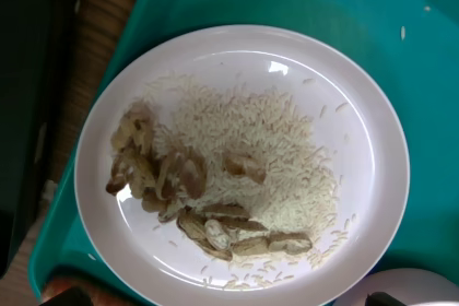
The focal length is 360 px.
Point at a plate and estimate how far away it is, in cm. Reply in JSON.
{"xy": [246, 59], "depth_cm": 18.2}
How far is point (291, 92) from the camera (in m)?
0.19
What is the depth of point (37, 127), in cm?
18.1
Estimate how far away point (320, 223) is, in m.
0.22
